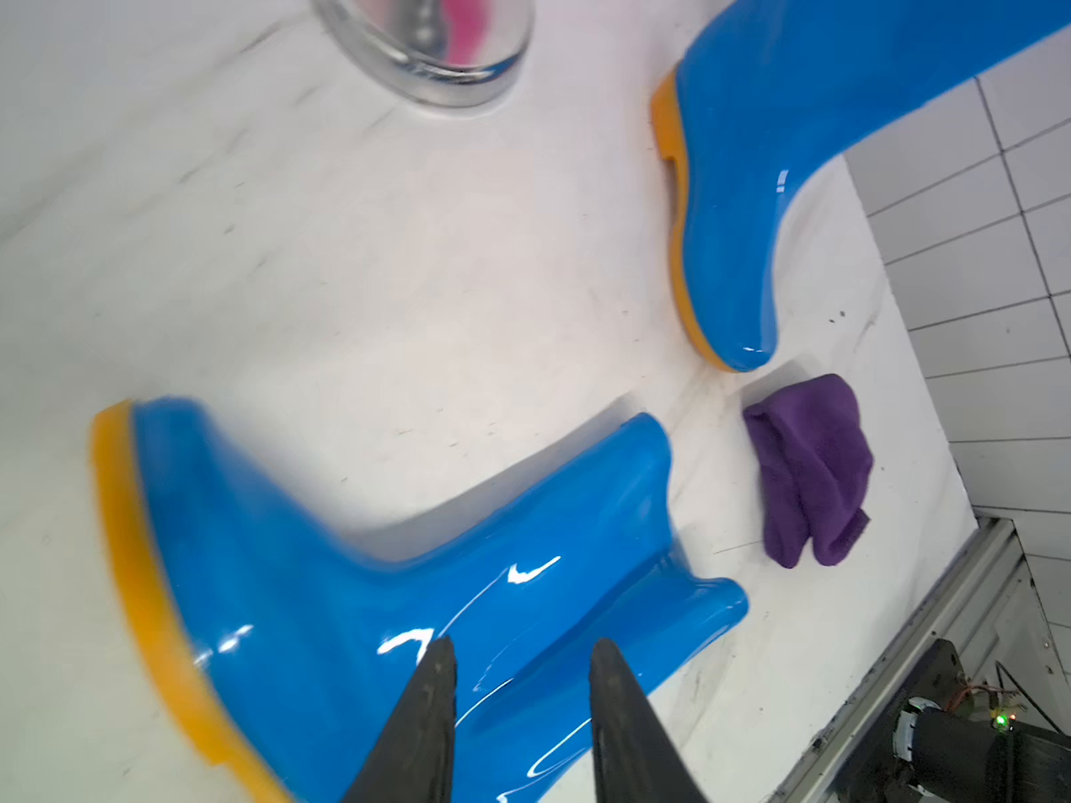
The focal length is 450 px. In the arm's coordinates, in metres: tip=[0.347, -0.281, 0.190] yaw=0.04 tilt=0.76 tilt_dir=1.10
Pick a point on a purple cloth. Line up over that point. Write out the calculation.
Purple cloth: at (812, 472)
Spot straight below the gripper: (383, 560)
Offset right in the picture ≈ 0.306 m
Offset up in the picture ≈ 0.042 m
Picture right, in the arm's axes = (cos(yaw), sin(yaw)) = (cos(0.04), sin(0.04)) = (0.999, 0.040)
Picture up, in the arm's axes = (-sin(yaw), cos(yaw)) = (-0.040, 0.999)
Move = offset right × picture right + offset up × picture up = 0.306 × (0.999, 0.040) + 0.042 × (-0.040, 0.999) = (0.304, 0.054) m
Target = tip + move = (0.347, -0.281) + (0.304, 0.054) = (0.651, -0.227) m
Distance to move = √(0.304² + 0.054²) = 0.309 m
Lined up before moving (within 0.02 m)? 0.309 ≥ 0.02, so no
